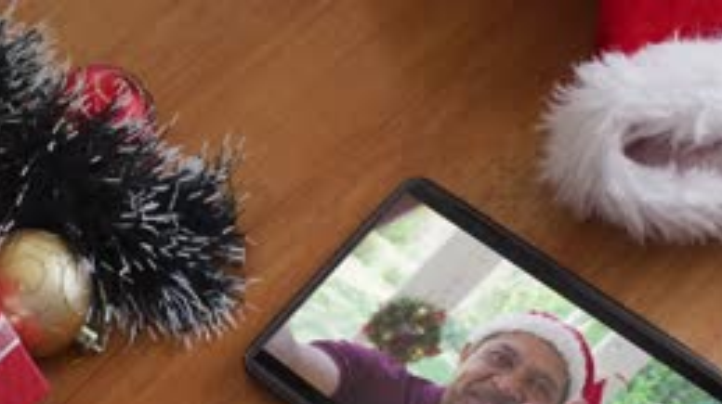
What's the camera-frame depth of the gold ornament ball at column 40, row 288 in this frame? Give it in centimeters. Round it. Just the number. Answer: 101
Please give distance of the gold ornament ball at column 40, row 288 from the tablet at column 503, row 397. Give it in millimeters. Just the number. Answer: 246
